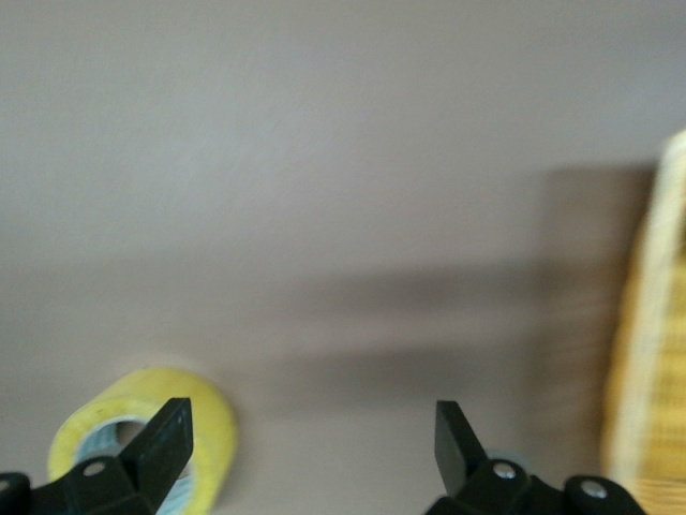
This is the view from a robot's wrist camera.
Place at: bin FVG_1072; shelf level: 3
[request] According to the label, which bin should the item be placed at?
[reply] FVG_1072
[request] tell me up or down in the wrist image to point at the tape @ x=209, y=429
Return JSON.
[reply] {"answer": "down"}
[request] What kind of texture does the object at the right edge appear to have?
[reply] Woven, like wicker
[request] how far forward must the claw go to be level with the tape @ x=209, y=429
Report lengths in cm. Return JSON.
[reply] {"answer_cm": 10.6}
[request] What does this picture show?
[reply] A blurry view past two black gripper fingers shows a yellow roll of tape and part of a yellowish woven basket-like object on a plain pale surface.
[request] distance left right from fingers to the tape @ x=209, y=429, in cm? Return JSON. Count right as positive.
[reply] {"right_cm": -7.9}
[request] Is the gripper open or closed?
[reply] Open
